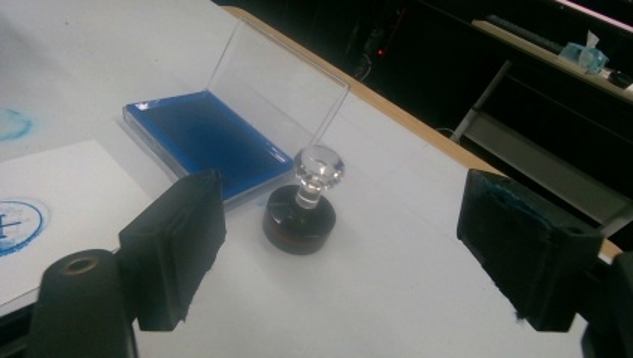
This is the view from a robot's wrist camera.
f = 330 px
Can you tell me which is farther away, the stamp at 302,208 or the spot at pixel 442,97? In terms of distance to the camera, between the stamp at 302,208 and the spot at pixel 442,97 the larger belongs to the spot at pixel 442,97.
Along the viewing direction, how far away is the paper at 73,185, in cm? From the lens, the paper at 73,185 is about 22.2 centimetres away.
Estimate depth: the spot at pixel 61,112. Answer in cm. The depth of the spot at pixel 61,112 is 27.1 centimetres.
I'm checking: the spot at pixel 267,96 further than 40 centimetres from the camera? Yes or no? no
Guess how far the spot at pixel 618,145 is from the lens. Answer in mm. The z-distance from the camera to the spot at pixel 618,145 is 1332 millimetres.
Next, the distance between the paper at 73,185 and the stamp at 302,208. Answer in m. In the real scene, the paper at 73,185 and the stamp at 302,208 are separated by 0.158 metres, point to point.
